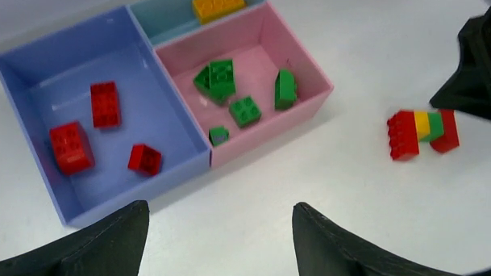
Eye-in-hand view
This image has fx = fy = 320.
Query: Compared with the teal tray at (164, 14), is the pink tray at (257, 62) down or up in the picture?
Result: down
Query: For the pink tray at (257, 62) to end up at the blue tray at (56, 86), does it shift right or left?
Result: left
Query: The teal tray at (164, 14) is the destination. Which way should the blue tray at (56, 86) be pushed: left or right?
Result: right
Query: Considering only the image's vertical axis, to reach the yellow brick at (218, 2), which way does the pink tray at (257, 62) need to move?
Result: up
Query: I need the yellow brick at (218, 2) at the blue tray at (56, 86). Do I move it left or right in the picture?
Result: left
